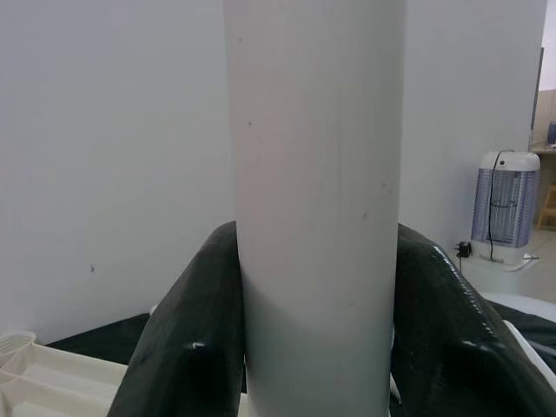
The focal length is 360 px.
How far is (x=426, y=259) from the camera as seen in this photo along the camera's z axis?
69 millimetres

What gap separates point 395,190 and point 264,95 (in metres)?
0.031

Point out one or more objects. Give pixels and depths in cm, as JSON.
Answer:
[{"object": "white round plastic leg", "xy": [317, 200], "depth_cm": 6.1}]

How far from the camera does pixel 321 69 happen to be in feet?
0.191

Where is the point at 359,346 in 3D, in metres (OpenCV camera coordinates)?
(0.015, 0.027, 0.068)

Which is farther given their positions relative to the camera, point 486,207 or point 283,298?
point 486,207

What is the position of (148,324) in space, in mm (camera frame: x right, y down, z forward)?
(-23, 21, 62)

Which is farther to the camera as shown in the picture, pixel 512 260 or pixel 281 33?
pixel 512 260

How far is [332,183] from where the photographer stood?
0.200ft

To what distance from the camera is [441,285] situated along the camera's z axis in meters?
0.062

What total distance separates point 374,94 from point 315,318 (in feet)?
0.138

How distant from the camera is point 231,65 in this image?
0.218ft

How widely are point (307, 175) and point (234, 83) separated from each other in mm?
23

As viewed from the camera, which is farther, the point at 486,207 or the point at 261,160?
the point at 486,207

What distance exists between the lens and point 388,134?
64 mm

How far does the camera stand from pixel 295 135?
6.0cm

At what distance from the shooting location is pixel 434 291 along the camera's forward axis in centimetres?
6.2
